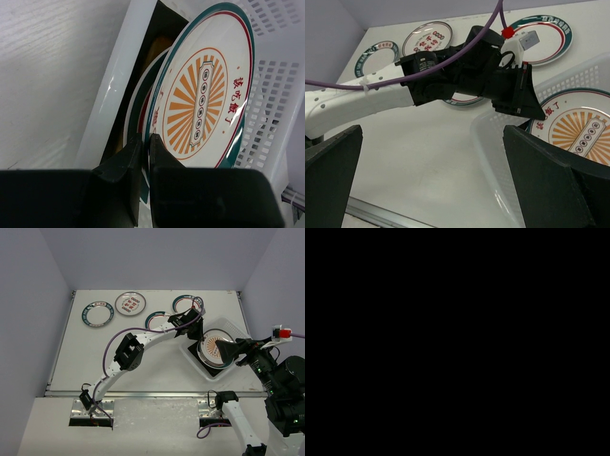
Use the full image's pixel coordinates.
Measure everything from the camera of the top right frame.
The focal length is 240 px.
Q1. Distance the end effector must still advance to draw level with the sunburst plate @ (580, 136)?
A1. 152 mm

Q2. how far is the sunburst plate @ (580, 136) off the gripper centerline, left or right?
A2. 276 mm to the right

